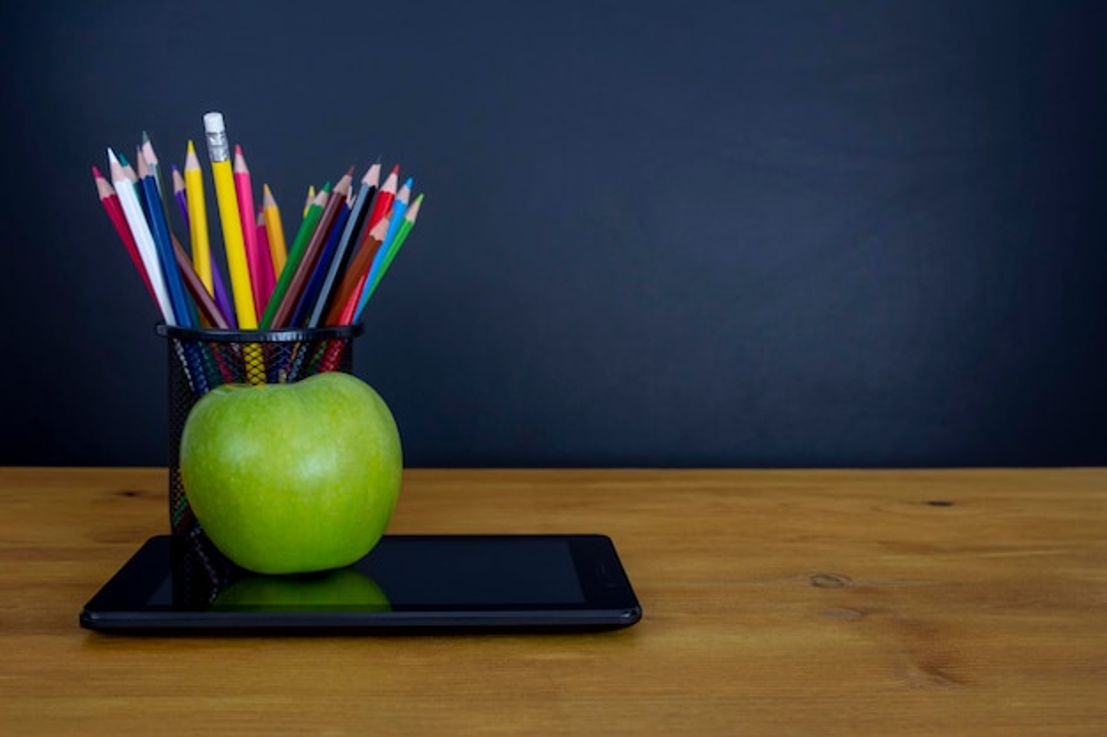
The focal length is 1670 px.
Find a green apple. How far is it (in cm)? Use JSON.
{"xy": [292, 471], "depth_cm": 62.8}
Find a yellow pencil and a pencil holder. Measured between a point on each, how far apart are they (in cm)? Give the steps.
Yellow pencil: at (230, 220), depth ≈ 70.1 cm
Pencil holder: at (239, 366), depth ≈ 69.3 cm
Difference in the image plane ≈ 6.2 cm
Depth difference = 70.1 − 69.3 = 0.8 cm
Distance = √(difference in the image plane² + depth difference²) = √(6.2² + 0.8²) = 6.3 cm
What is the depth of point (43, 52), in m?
0.887
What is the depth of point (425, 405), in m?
0.924
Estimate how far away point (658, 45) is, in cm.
90.3
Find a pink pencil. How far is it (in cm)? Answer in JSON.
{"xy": [248, 227], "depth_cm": 71.4}
